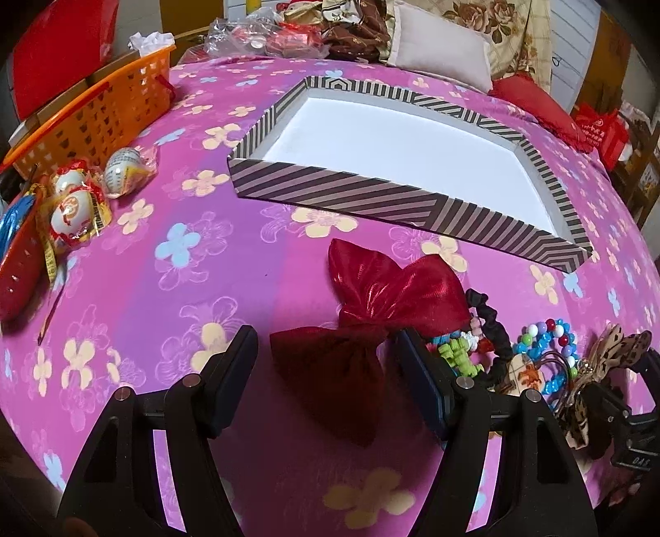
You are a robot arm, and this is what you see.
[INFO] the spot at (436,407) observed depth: 66 mm
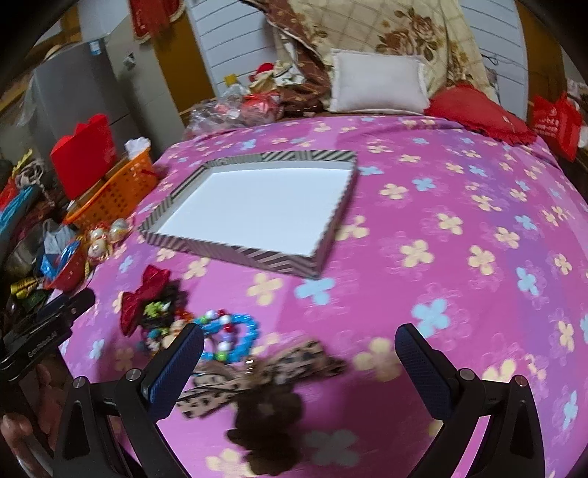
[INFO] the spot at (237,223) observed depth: 315 mm
